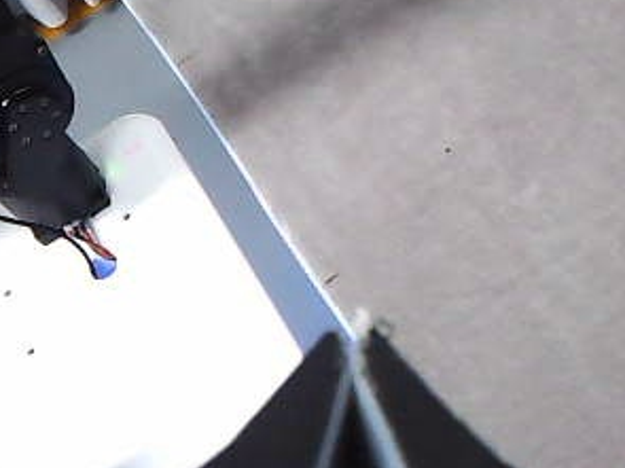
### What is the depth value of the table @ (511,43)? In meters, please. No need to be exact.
I'd estimate 0.62 m.

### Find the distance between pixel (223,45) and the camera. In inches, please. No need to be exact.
I'd estimate 27 in.

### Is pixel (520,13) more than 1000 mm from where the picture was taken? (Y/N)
N

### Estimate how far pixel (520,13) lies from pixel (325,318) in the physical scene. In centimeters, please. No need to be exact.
My estimate is 24 cm.

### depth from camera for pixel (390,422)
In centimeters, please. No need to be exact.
Depth: 10 cm.

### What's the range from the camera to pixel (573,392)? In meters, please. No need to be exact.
I'd estimate 0.51 m.

